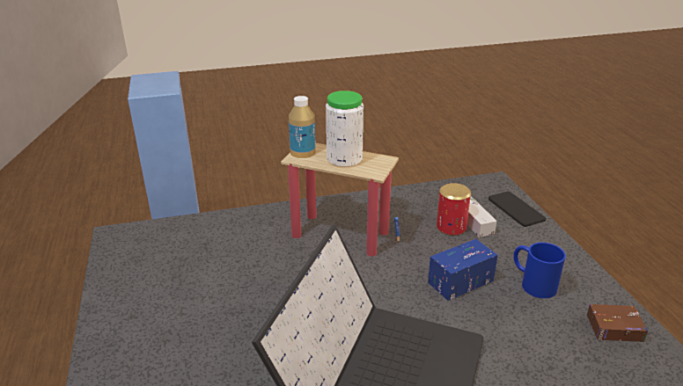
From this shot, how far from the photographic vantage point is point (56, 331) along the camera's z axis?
2491 millimetres

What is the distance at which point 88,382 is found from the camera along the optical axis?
1.06m

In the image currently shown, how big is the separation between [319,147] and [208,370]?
0.57 metres

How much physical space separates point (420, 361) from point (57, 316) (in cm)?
203.9

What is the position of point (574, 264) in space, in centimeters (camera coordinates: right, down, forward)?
(53.1, 16.2, 135.7)

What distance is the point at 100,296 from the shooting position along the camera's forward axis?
1259mm

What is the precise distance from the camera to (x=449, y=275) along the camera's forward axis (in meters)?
1.22

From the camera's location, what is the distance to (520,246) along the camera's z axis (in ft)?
4.21

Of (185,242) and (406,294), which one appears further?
(185,242)

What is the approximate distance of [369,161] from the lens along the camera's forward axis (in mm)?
1343

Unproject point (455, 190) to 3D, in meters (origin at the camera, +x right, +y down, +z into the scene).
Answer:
(0.274, -0.006, 1.424)

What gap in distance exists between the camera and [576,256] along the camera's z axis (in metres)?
1.38

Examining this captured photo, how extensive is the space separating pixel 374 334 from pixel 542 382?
31.4 centimetres

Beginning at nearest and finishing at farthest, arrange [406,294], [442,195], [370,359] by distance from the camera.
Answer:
[370,359] < [406,294] < [442,195]

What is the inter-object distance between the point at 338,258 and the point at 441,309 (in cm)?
26.2

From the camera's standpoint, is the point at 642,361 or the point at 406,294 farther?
the point at 406,294

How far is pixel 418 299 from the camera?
125.3 cm

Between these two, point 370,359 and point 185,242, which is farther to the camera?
point 185,242

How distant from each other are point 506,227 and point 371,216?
15.00 inches

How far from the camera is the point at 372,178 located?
1.28 m

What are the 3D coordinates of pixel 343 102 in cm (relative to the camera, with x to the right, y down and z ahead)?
(0.5, -19.1, 124.3)

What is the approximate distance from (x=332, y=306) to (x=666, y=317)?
208.1 centimetres

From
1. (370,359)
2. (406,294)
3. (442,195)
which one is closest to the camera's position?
(370,359)
